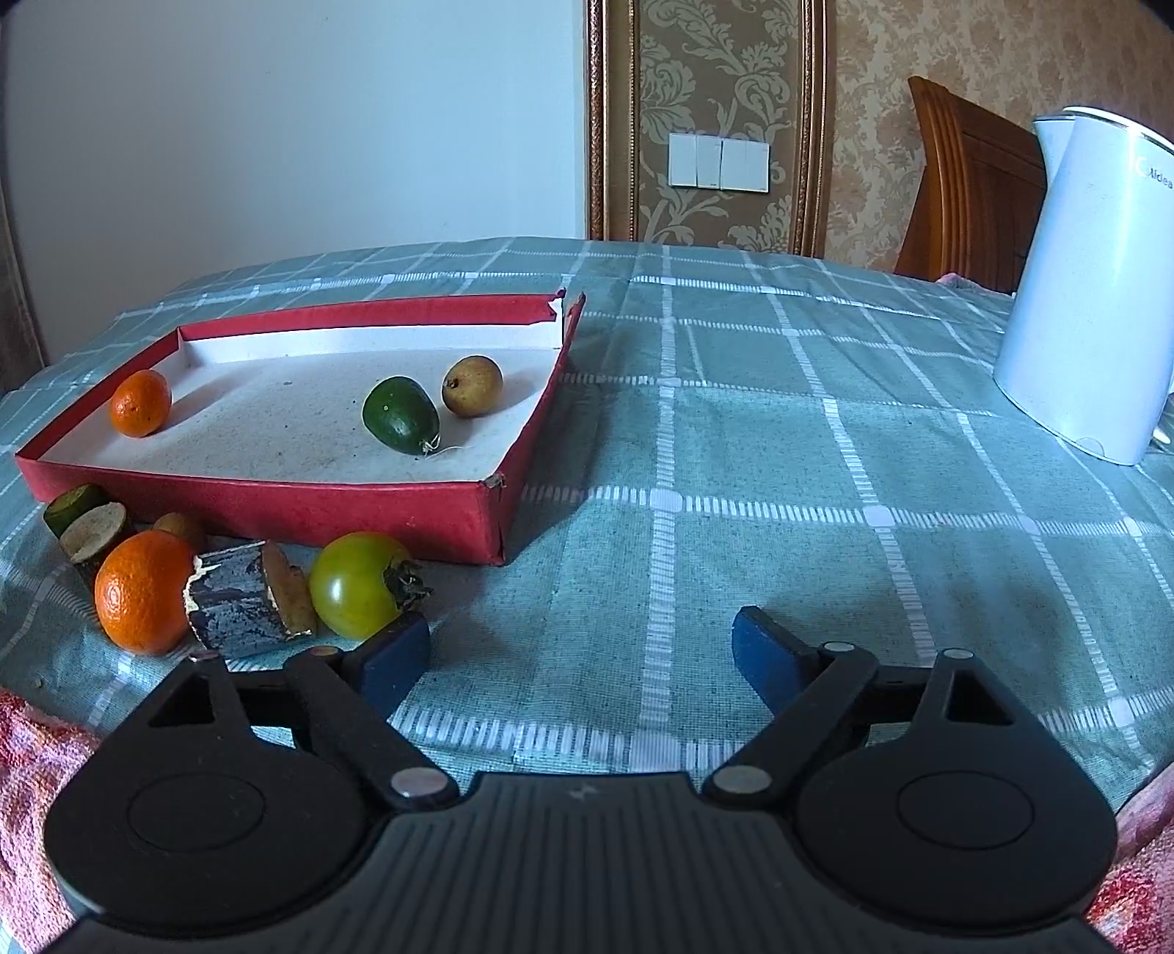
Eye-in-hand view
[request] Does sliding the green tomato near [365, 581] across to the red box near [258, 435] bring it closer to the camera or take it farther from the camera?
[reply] farther
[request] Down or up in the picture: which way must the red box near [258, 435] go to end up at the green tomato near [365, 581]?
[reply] down
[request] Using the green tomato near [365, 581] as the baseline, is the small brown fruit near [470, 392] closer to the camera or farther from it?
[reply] farther
